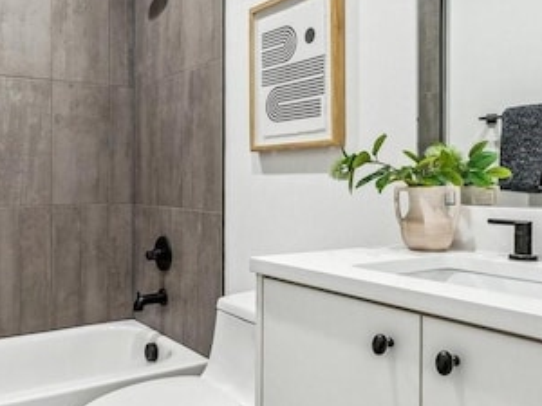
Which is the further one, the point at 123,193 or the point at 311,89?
the point at 123,193

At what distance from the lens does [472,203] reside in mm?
1402

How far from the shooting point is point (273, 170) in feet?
6.19

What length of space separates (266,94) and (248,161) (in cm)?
25

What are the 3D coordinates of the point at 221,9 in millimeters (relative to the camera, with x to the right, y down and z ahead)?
(-197, -735, 2077)

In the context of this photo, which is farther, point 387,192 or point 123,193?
point 123,193

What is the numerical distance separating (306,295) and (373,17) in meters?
0.87

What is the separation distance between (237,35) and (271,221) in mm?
698

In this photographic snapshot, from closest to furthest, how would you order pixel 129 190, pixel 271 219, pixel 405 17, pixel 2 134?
pixel 405 17, pixel 271 219, pixel 2 134, pixel 129 190

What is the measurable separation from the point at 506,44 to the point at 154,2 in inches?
64.4

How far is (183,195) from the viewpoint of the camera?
2298mm

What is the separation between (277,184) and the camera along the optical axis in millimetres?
1873

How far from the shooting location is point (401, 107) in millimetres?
1518

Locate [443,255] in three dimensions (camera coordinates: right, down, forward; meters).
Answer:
(0.36, 0.11, 1.31)

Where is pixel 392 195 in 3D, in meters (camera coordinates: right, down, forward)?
(0.30, -0.02, 1.50)

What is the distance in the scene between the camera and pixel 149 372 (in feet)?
6.47

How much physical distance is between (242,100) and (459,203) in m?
0.90

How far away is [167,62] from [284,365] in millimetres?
1669

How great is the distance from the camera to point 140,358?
2.42 meters

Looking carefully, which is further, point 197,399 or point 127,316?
point 127,316

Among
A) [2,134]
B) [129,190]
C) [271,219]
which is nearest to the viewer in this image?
[271,219]

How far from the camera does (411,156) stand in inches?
56.4

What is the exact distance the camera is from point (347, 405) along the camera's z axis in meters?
0.97
